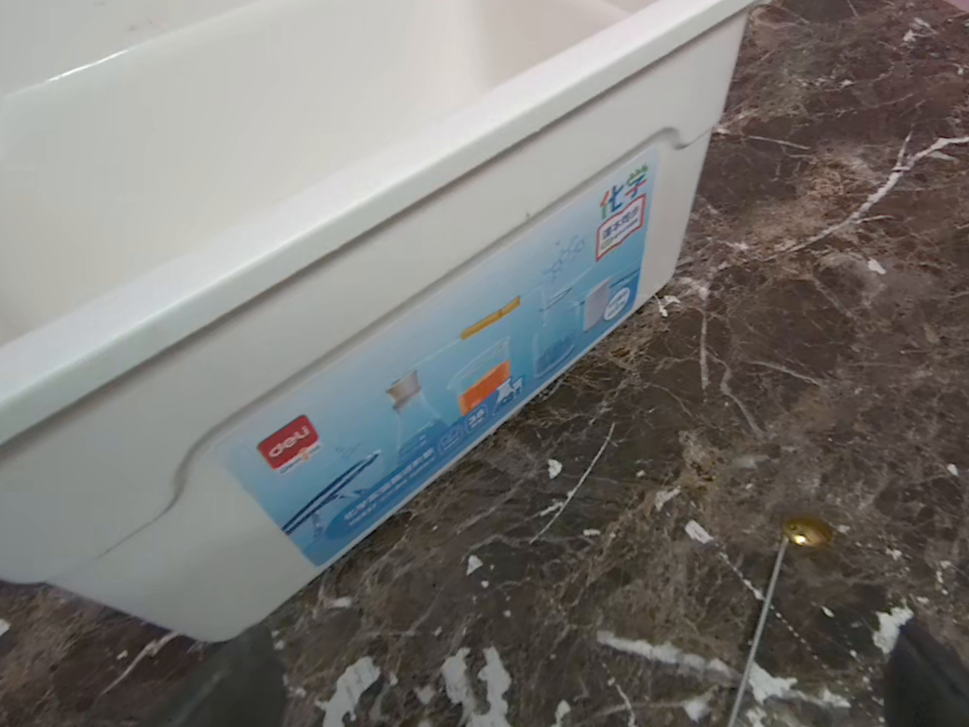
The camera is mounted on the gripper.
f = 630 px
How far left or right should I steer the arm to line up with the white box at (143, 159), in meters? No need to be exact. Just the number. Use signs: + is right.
-0.20

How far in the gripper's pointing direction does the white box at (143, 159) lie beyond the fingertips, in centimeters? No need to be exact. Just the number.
24

